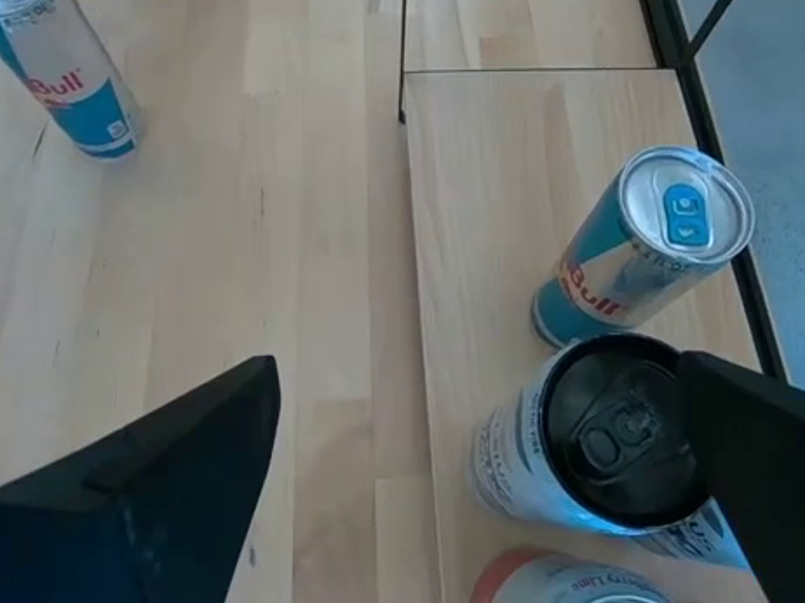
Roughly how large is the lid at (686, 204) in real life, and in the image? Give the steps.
Actual span ≈ 5.2 cm
Edges: (622, 173), (750, 236)
Span in pixels = √((750 - 622)² + (236 - 173)²) = 143 px
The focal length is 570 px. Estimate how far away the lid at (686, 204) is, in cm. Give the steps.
Depth = focal length × actual span / span in pixels = 570 × 5.2 / 143 = 20.7 cm
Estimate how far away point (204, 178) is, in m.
0.404
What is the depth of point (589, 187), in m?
0.365
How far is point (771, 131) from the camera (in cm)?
142.9
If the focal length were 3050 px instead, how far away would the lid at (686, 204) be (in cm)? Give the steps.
Depth = focal length × actual span / span in pixels = 3050 × 5.2 / 143 = 110.9 cm
